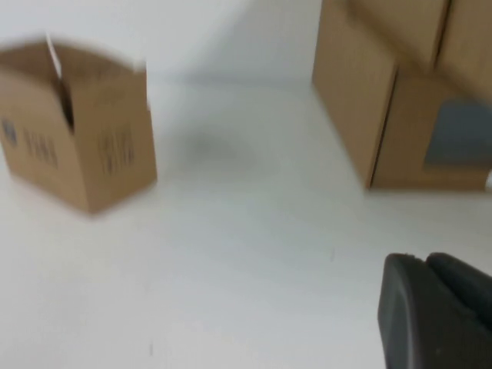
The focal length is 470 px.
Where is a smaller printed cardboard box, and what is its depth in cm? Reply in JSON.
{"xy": [84, 131], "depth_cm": 37.9}
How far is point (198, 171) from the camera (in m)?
0.51
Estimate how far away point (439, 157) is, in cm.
46.1
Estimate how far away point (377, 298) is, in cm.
35.5
